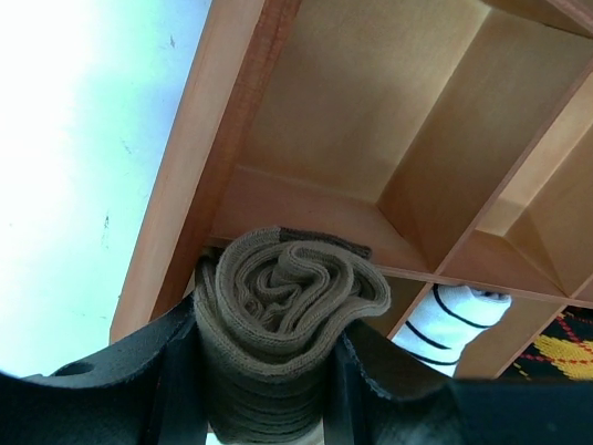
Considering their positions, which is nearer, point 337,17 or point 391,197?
point 337,17

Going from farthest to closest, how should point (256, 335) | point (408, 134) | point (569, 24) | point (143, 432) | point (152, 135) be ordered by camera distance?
point (408, 134), point (152, 135), point (569, 24), point (256, 335), point (143, 432)

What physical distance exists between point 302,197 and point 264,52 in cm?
7.3

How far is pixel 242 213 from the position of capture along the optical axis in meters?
0.128

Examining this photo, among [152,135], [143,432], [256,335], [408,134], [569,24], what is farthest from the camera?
[408,134]

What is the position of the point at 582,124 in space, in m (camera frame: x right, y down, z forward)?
(0.126, -0.043, 0.193)

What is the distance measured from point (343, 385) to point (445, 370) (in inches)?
4.56

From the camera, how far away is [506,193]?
0.666 ft

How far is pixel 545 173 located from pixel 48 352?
0.773 ft

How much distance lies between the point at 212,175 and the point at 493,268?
0.130 metres

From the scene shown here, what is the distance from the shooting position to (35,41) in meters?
0.114

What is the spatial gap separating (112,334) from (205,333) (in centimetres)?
9.6

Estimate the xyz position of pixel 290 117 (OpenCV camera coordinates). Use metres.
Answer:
(-0.002, -0.035, 0.147)

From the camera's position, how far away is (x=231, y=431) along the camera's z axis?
105mm

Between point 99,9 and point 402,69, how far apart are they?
0.095m

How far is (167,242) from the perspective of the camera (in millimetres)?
117

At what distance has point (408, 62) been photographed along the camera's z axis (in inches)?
5.90

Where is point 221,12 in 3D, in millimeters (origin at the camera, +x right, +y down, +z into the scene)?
(-19, -53, 111)

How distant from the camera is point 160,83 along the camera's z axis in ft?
0.429

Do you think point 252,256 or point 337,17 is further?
point 337,17

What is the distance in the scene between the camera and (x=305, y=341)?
9.7 cm

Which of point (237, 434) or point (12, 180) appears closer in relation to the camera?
point (237, 434)

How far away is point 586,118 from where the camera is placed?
0.191m
